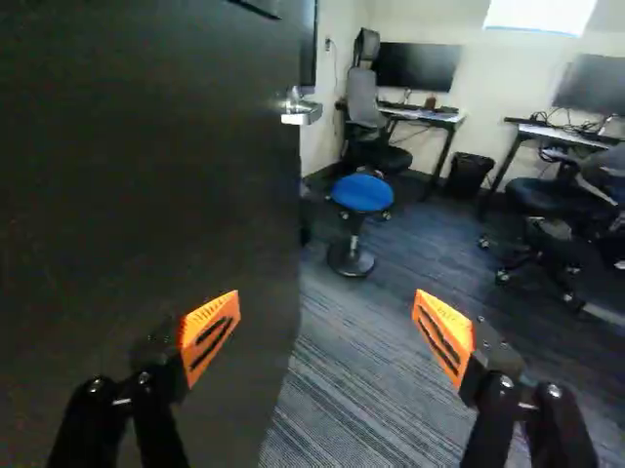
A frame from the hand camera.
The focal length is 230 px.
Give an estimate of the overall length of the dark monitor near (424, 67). Maybe 0.76 metres.
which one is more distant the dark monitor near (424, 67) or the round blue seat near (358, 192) The dark monitor is the more distant one.
